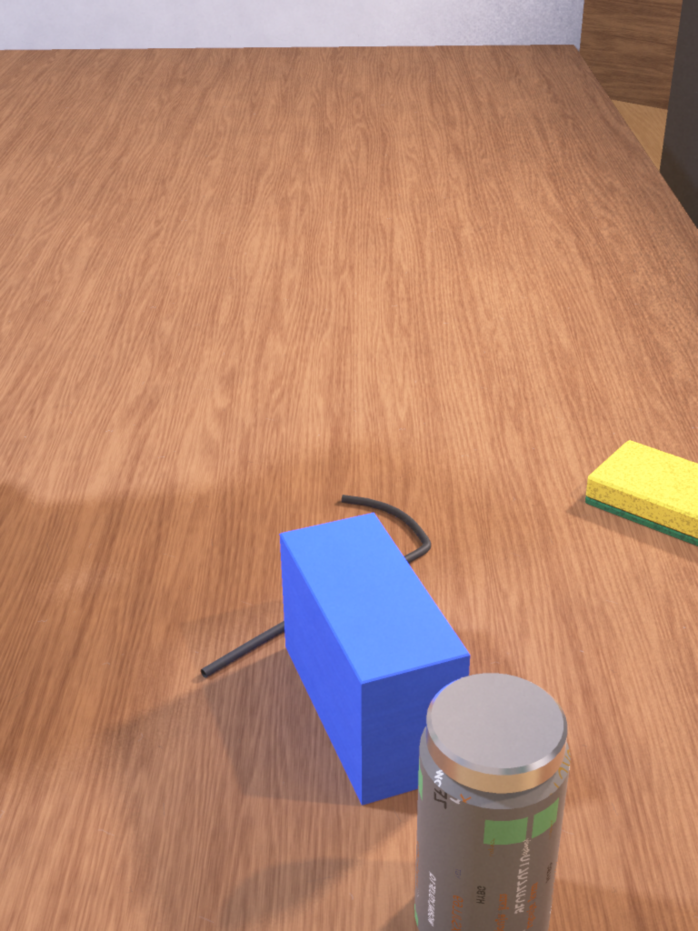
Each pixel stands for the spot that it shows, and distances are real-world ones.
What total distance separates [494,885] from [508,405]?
57.1cm

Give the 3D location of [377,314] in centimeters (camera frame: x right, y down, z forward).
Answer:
(3.0, -15.6, 119.6)

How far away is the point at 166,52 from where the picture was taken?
216.9 centimetres

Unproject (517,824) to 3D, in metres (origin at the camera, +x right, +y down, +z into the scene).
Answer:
(0.073, 0.155, 0.502)

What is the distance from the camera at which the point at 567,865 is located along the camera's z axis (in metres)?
0.617

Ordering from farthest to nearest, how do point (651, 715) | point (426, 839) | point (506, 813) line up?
1. point (651, 715)
2. point (426, 839)
3. point (506, 813)

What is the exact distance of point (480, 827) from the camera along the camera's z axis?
1.654ft

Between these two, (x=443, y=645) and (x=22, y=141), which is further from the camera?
(x=22, y=141)

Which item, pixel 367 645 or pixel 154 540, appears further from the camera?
pixel 154 540

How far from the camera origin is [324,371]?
3.582 ft

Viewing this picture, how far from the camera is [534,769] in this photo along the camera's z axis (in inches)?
19.34

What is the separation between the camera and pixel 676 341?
3.729 ft

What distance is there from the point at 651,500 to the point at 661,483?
2.5 centimetres

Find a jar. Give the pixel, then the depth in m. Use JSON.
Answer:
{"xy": [490, 805], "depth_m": 0.497}

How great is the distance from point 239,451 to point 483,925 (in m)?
0.513

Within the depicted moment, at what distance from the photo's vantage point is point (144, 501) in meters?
0.912

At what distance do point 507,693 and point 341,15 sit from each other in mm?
1889

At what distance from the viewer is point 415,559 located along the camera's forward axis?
842mm
